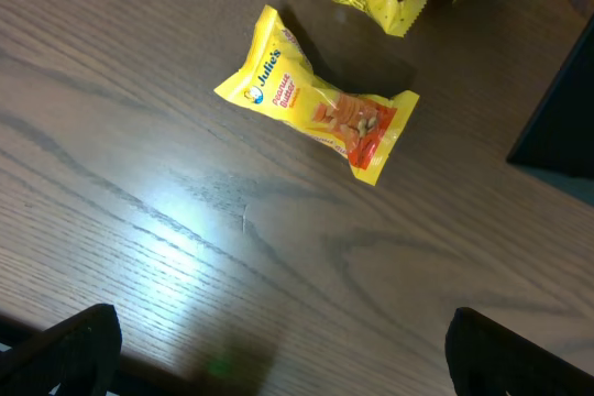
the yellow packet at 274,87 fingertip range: 0.16 m
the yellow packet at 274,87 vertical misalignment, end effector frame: up 0.04 m
